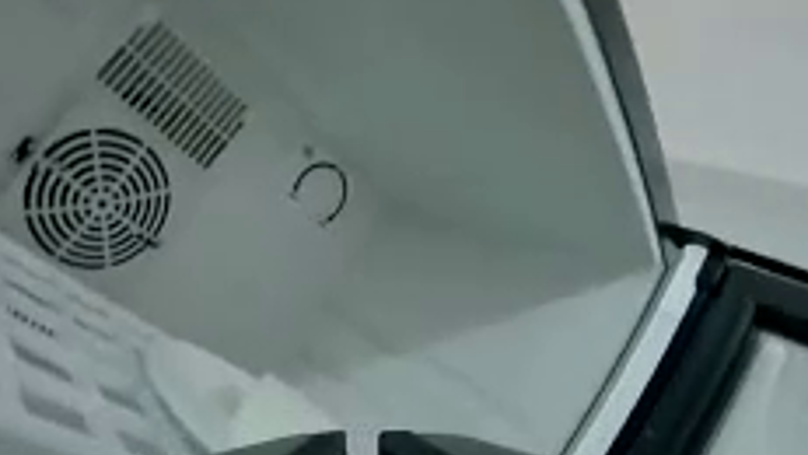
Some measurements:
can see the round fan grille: True.
